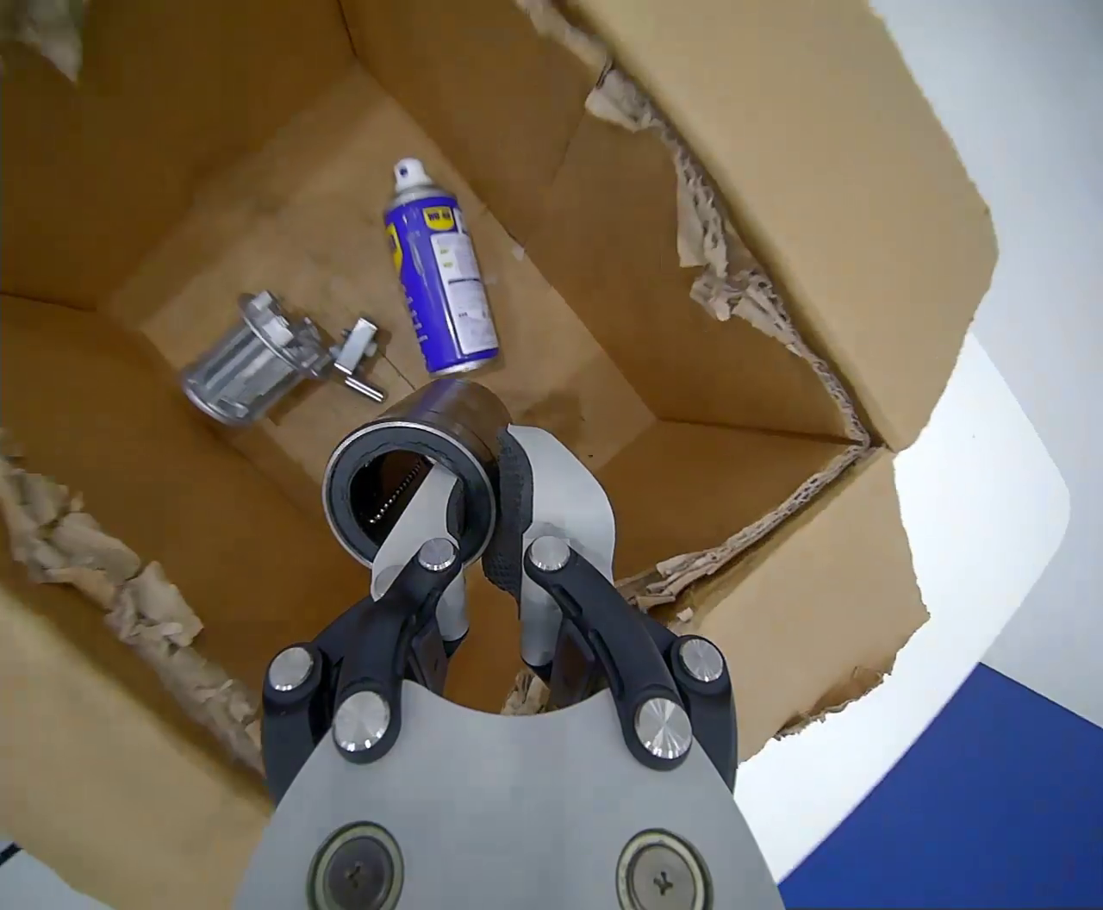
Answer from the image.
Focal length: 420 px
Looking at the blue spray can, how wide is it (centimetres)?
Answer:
4.4 cm
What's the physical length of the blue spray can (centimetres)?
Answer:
12.2 cm
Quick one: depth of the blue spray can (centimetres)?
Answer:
22.3 cm
